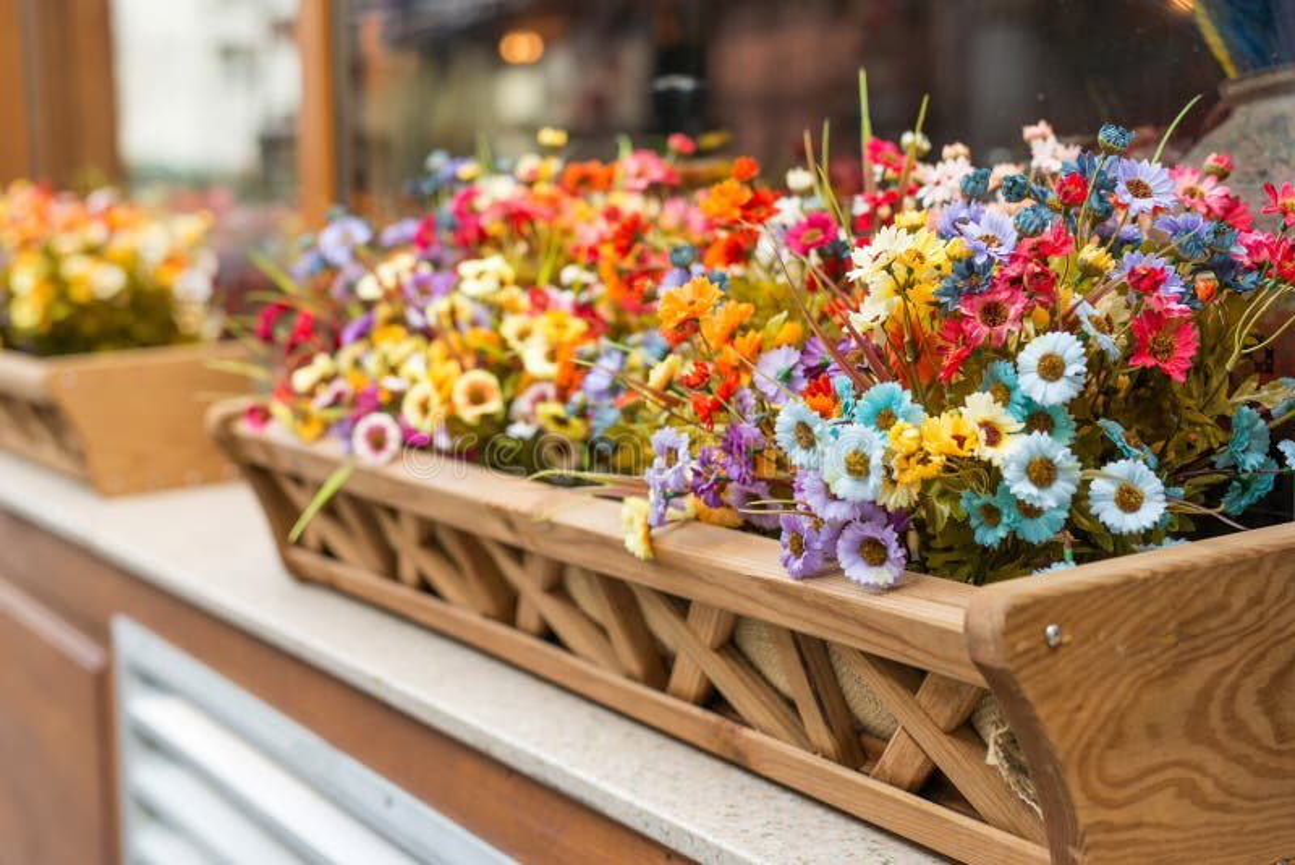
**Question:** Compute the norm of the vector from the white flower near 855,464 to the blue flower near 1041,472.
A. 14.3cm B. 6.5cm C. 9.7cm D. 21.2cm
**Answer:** C

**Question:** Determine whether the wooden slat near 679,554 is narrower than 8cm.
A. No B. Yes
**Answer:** B

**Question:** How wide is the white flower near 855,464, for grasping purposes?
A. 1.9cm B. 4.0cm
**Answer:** B

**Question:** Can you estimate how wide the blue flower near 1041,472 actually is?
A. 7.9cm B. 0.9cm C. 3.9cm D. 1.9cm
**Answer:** C

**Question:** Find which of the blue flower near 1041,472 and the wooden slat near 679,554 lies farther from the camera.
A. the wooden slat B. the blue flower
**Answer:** A

